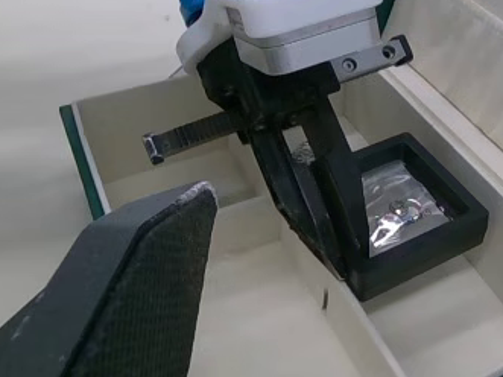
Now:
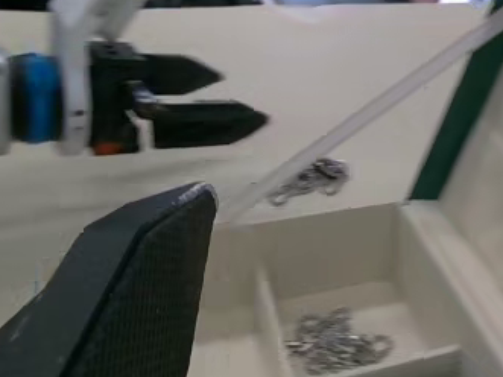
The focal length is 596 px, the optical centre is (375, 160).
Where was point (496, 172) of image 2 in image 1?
[431, 1]
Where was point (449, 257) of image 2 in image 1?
[398, 79]
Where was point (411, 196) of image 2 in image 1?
hidden
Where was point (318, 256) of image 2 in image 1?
hidden
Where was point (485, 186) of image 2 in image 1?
[423, 15]
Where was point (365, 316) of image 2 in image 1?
hidden
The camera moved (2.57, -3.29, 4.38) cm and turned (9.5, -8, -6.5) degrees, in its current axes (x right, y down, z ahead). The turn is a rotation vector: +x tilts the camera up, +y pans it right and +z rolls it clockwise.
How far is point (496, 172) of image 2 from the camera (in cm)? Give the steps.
Same point in image 1: (431, 1)
Lens distortion: small
Corrected for the turn = (431, 1) rotated by (-9.5, 8, 6.5) degrees = (526, 113)
Disparity in y = 113 − 172 = -59 px
Pixels from centre = 113 − 160 = -47 px
Depth = (focal length × move down − pixels from centre × move ahead) ÷ disparity = (596 × (-3.29) − (-47) × 4.38) ÷ (-59) = (-1960.84 − (-205.86)) ÷ (-59) = -1754.98 ÷ (-59) = 29.7 cm
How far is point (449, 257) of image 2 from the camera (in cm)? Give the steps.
Same point in image 1: (398, 79)
Lens distortion: small
Corrected for the turn = (398, 79) rotated by (-9.5, 8, 6.5) degrees = (485, 186)
Disparity in y = 186 − 257 = -71 px
Pixels from centre = 186 − 160 = 26 px
Depth = (focal length × move down − pixels from centre × move ahead) ÷ disparity = (596 × (-3.29) − 26 × 4.38) ÷ (-71) = (-1960.84 − 113.88) ÷ (-71) = -2074.72 ÷ (-71) = 29.2 cm
